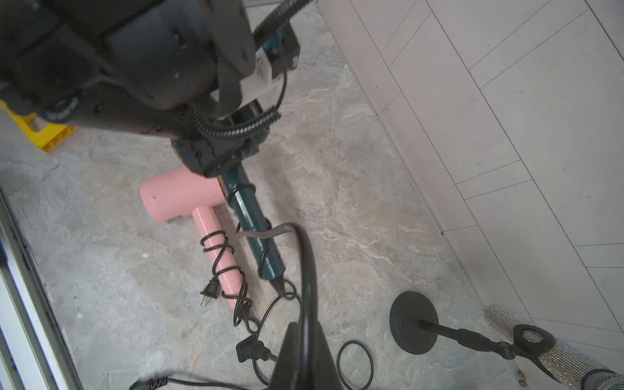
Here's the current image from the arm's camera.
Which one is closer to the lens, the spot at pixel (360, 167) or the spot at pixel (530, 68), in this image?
The spot at pixel (530, 68).

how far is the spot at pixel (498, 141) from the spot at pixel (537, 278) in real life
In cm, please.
27.1 centimetres or so.

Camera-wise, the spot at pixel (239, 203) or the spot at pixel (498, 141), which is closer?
The spot at pixel (239, 203), by the look of it.

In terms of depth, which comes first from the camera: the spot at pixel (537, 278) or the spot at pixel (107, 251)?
That's the spot at pixel (107, 251).

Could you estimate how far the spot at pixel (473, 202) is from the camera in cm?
Around 48.0 centimetres.

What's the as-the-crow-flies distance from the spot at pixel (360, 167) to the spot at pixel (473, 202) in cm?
25.3 centimetres or so.

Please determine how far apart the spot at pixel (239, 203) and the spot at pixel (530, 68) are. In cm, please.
Close to 47.3 centimetres.

